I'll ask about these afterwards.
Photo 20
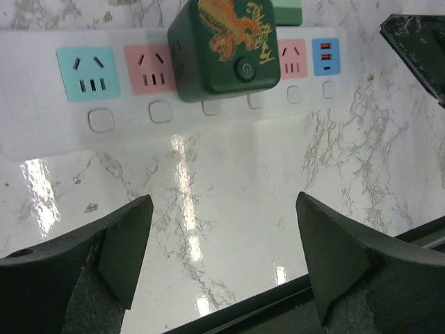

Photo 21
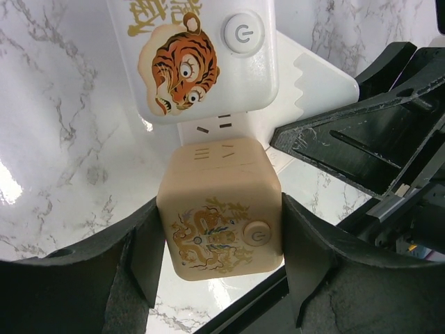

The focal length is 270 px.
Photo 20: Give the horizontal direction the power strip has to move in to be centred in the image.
right
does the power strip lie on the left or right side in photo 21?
right
